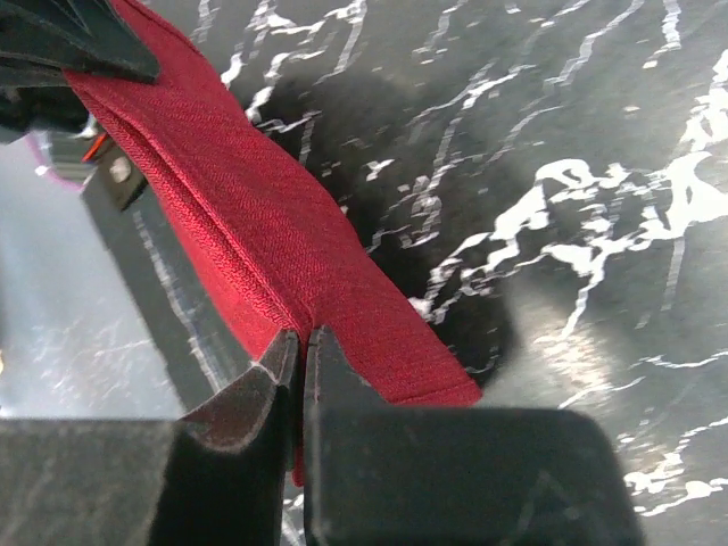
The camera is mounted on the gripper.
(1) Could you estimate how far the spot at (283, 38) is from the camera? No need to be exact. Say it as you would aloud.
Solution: Thirty-one centimetres.
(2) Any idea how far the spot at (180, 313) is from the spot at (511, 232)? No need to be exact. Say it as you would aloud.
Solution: Twenty-seven centimetres.
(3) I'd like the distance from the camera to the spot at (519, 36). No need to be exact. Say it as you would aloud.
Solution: Twenty-four centimetres.
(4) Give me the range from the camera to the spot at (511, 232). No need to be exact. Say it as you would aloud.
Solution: Twenty-five centimetres.
